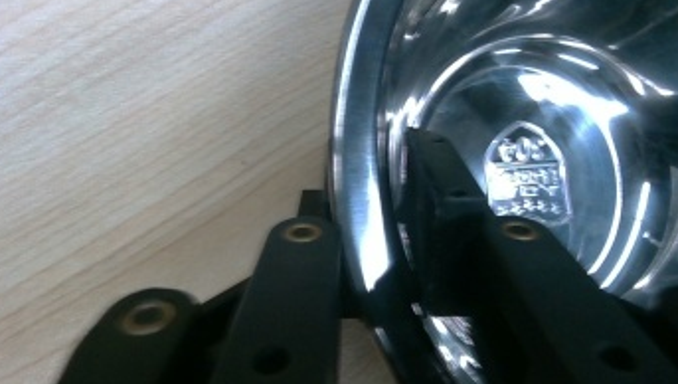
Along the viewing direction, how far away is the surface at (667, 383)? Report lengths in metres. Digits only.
0.044
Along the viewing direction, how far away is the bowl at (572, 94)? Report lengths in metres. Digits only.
0.111
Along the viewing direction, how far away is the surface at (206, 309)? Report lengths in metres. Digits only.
0.066
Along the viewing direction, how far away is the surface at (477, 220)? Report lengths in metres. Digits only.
0.076
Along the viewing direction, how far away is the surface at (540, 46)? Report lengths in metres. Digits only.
0.109
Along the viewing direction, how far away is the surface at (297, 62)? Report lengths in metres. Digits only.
0.112
